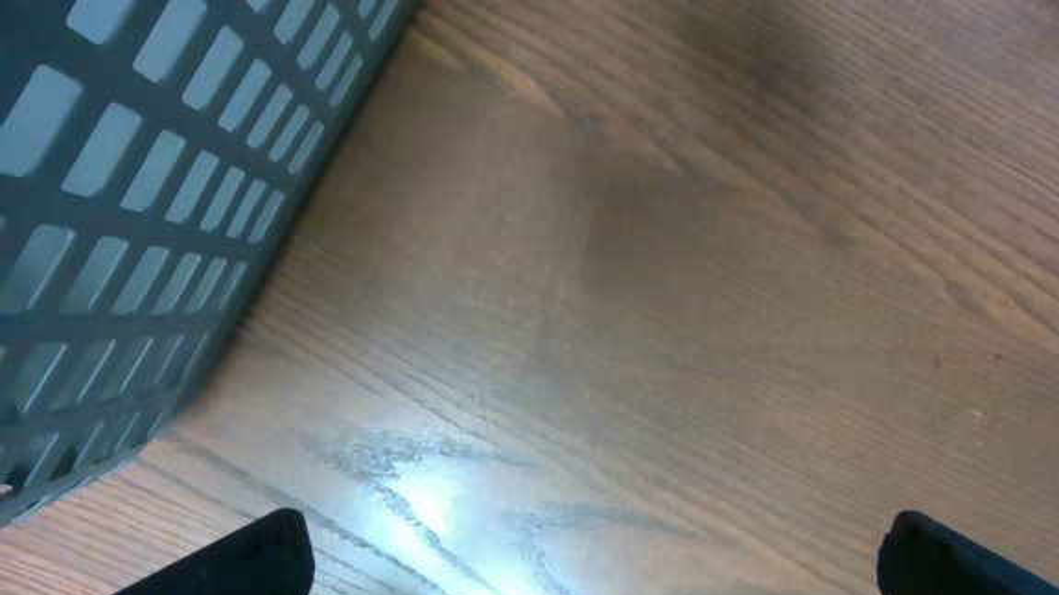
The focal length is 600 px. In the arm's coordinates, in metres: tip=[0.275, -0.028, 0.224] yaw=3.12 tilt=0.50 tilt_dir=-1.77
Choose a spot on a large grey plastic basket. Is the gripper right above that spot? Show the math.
Large grey plastic basket: pixel (177, 100)
Going straight down, the gripper lands at: (547, 408)
Offset right in the picture ≈ -0.116 m
Offset up in the picture ≈ 0.105 m
Picture right, in the arm's axes = (cos(yaw), sin(yaw)) = (cos(3.12), sin(3.12)) = (-1.000, 0.022)
Picture up, in the arm's axes = (-sin(yaw), cos(yaw)) = (-0.022, -1.000)
Move = offset right × picture right + offset up × picture up = -0.116 × (-1.000, 0.022) + 0.105 × (-0.022, -1.000) = (0.114, -0.108) m
Goal = tip + move = (0.275, -0.028) + (0.114, -0.108) = (0.389, -0.136) m
Length of the move = √(0.114² + (-0.108)²) = 0.157 m
Lined up (within 0.02 m)? 0.157 ≥ 0.02, so no
